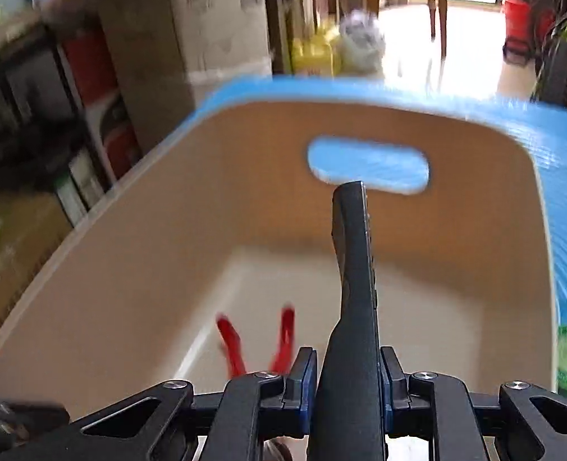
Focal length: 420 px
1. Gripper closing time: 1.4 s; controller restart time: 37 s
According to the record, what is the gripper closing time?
1.4 s
2. I need to know: is the point at (239, 363) nearer the camera than the point at (271, 262) is? (Y/N)
Y.
3. Depth of the point at (560, 134) from the viewer, in centimetres? Just the number.
40.6
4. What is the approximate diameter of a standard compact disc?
A standard compact disc is approximately 12 centimetres in diameter.
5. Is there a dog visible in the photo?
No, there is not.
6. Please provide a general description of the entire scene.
A black gripper is positioned in front of a pale, open container that has an oval handle opening in its far wall. Two red, handle-like prongs are visible inside the container. A blue surface lies behind it, and the blurred background contains a cardboard-coloured box and assorted items.
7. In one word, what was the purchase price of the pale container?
Unknown.
8. In the actual world, the bin near (540, 216) is how far from the point at (560, 134), in centimetres? Just the number.
35.0
9. How far from the camera would you say the bin near (540, 216) is, in centimetres? Just the number.
15.2
